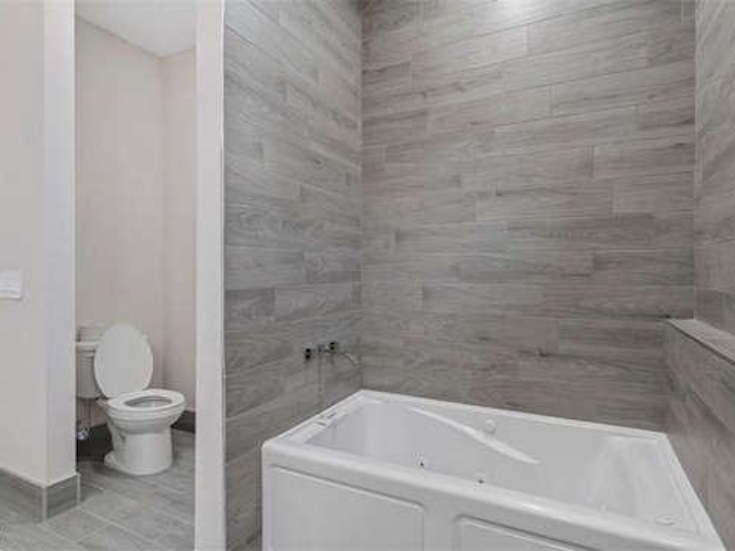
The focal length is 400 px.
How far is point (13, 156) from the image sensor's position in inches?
88.2

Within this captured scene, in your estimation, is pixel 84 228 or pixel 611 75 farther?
pixel 84 228

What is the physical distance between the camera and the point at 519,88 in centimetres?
196

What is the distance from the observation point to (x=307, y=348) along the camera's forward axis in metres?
1.98

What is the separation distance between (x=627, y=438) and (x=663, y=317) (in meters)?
0.57

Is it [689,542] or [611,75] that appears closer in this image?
[689,542]

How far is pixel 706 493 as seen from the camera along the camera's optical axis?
1162mm

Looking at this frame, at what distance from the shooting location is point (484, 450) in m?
1.94

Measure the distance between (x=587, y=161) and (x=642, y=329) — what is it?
824 mm

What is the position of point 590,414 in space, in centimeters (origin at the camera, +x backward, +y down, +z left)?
(-184, 67, -108)

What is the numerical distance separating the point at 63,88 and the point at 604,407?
313 cm

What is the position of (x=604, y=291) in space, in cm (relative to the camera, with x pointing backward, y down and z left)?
(-180, 8, -112)

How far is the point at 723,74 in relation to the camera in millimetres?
1297

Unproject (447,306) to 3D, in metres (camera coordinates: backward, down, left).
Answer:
(-2.16, 0.17, -0.45)

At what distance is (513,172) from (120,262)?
2.83 meters

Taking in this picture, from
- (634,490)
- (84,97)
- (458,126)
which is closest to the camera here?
(634,490)

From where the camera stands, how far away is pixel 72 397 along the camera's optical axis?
7.35ft

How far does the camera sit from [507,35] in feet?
6.52

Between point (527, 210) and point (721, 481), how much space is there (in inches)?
51.0

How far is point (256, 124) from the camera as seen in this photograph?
1712mm

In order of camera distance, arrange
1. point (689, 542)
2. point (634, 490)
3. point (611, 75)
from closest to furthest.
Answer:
1. point (689, 542)
2. point (634, 490)
3. point (611, 75)

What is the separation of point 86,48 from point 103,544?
3.05 meters

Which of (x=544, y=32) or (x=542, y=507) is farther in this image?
(x=544, y=32)
